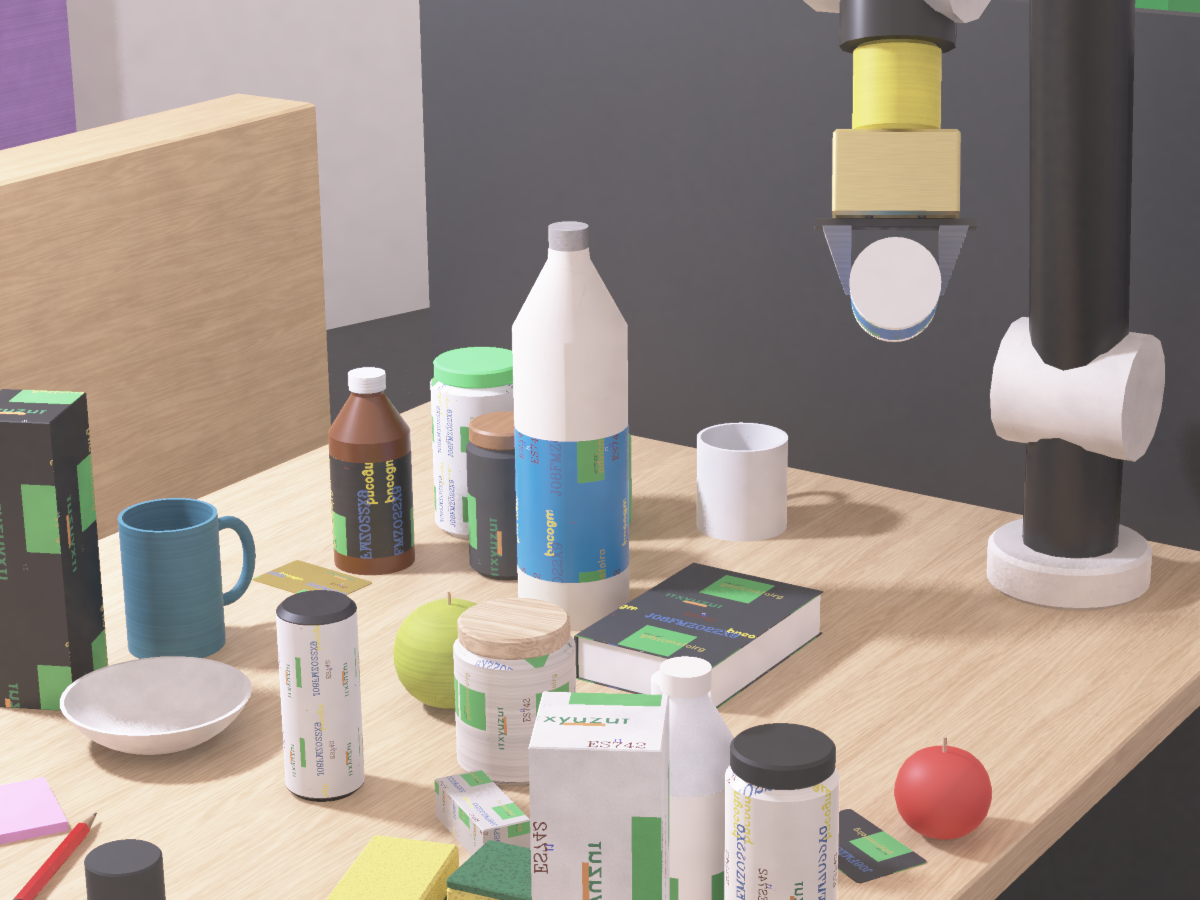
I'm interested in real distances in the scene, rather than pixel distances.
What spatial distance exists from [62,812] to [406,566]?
1.596 feet

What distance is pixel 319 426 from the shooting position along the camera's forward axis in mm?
3318

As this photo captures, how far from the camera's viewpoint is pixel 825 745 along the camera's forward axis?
141.1 cm

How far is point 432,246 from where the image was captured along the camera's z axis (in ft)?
8.057

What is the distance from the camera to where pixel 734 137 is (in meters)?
2.223

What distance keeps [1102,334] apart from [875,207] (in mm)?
373

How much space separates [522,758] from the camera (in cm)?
166.7

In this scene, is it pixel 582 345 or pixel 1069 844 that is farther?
pixel 1069 844

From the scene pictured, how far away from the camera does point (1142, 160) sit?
2.010 m

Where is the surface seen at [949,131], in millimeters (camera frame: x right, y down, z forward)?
(224, -204, 1600)

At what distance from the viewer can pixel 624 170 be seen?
2.300 metres

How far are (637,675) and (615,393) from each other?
0.219 m

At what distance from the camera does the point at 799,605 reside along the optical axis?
1.883 m

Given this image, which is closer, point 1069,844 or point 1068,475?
point 1068,475

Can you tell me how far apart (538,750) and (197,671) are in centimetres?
59.1

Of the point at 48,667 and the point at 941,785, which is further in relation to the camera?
the point at 48,667

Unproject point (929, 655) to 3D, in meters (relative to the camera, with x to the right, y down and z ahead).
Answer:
(0.249, 0.155, 1.879)
